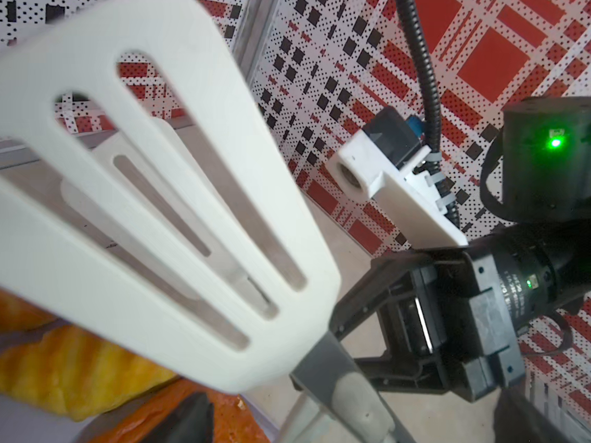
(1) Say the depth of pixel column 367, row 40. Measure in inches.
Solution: 21.2 in
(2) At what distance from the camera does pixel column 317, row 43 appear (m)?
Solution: 0.590 m
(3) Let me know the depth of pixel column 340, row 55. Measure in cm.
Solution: 57.4 cm
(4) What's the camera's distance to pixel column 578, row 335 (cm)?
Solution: 50.4 cm
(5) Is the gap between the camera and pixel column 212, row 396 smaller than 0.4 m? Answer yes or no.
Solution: yes
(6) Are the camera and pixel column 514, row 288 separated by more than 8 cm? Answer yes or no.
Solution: yes
